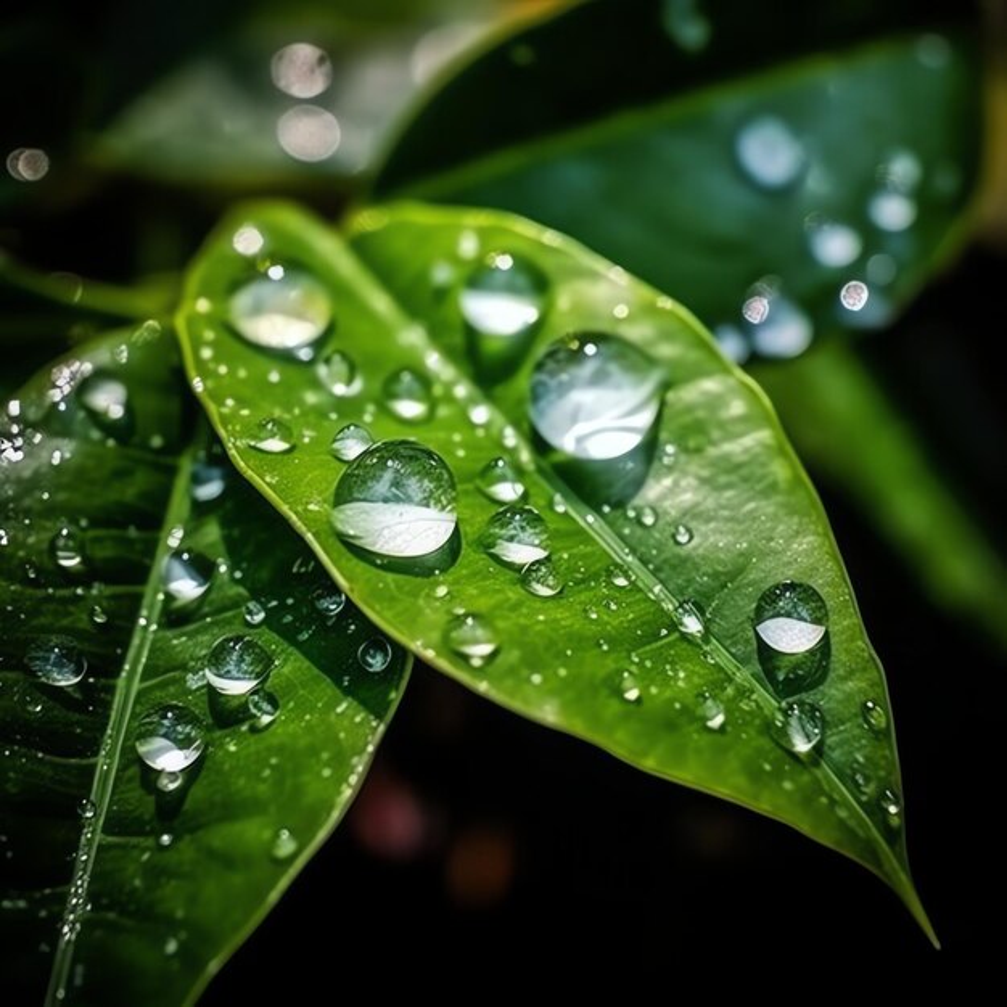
distance camera the small water bead @ (595, 396)
A. 15 centimetres B. 8 centimetres
B.
